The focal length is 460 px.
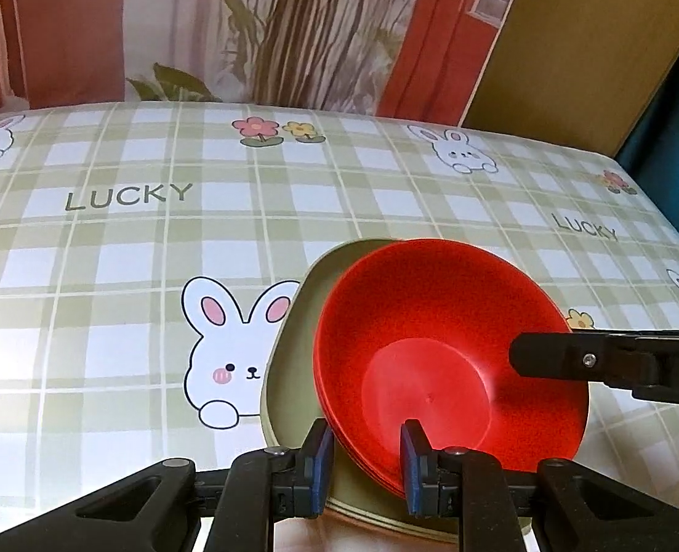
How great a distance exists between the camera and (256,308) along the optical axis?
24.4 centimetres

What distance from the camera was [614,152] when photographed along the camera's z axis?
1.926 feet

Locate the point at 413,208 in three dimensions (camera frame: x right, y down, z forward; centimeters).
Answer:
(5.4, -5.0, 34.0)

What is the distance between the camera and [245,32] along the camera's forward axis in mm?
387

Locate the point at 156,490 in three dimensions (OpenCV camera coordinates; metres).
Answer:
(-0.036, 0.040, 0.077)

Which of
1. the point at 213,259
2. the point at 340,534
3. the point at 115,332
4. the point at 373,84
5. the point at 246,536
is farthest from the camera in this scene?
the point at 373,84

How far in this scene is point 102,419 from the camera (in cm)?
18.1

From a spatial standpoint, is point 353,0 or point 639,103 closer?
point 353,0

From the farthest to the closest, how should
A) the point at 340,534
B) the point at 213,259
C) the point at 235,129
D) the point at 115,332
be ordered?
the point at 235,129, the point at 213,259, the point at 115,332, the point at 340,534

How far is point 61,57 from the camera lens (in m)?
0.346

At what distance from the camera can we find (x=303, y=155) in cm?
35.6

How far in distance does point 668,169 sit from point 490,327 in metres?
0.544

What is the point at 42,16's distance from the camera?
0.987ft

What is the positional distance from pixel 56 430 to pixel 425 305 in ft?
0.580

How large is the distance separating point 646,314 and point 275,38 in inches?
16.39

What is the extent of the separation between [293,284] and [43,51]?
34.5 centimetres

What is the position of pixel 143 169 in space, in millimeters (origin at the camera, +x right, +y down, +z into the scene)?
(-139, -77, 303)

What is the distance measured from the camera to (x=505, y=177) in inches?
16.30

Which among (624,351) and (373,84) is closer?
(624,351)

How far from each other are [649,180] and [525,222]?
0.371 meters

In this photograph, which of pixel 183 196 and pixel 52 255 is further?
pixel 183 196

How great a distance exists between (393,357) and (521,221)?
226mm

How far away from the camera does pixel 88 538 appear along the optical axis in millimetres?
57
